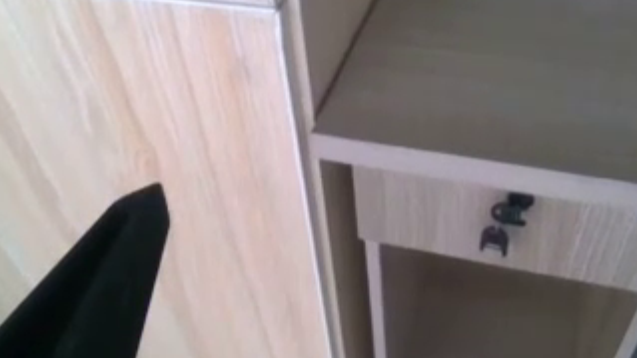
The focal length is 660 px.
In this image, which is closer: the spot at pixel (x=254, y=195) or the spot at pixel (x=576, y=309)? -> the spot at pixel (x=254, y=195)
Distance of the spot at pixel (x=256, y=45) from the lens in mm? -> 473 mm
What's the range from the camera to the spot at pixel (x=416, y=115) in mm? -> 522 mm
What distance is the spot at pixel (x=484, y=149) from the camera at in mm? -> 491 mm
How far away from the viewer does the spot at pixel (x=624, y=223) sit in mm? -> 492 mm
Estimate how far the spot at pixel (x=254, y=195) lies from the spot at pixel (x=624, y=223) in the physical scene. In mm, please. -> 308 mm
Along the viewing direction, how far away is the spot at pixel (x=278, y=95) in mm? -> 499 mm
